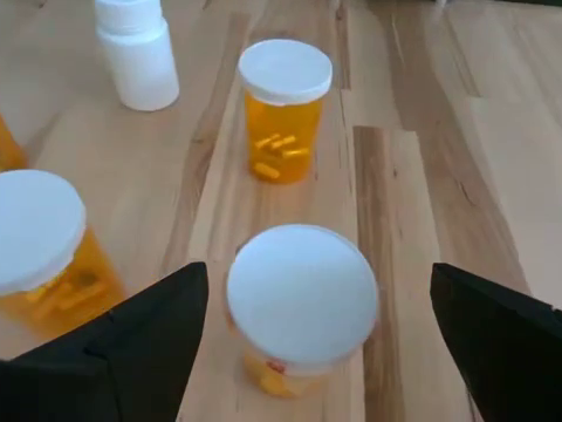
Query: If the camera's far clipping plane were pulled steadily inward, which of the pill bottle at (283, 65) or the white cap at (2, 233) would get clipped first?
Result: The pill bottle.
Query: Suppose scene points in front of the lens get negative z values. Which object's z is the maximum of the two, the pill bottle at (283, 65) or the white cap at (2, 233)?
Result: The white cap.
Query: If I push the white cap at (2, 233) from its right side, will it move toward the centre or away from the centre of the photo?
Result: Away from the centre.
Query: Which way, rightward or leftward in the camera's view, must the white cap at (2, 233) be slid to knock into the pill bottle at (283, 65)?
Result: Rightward.
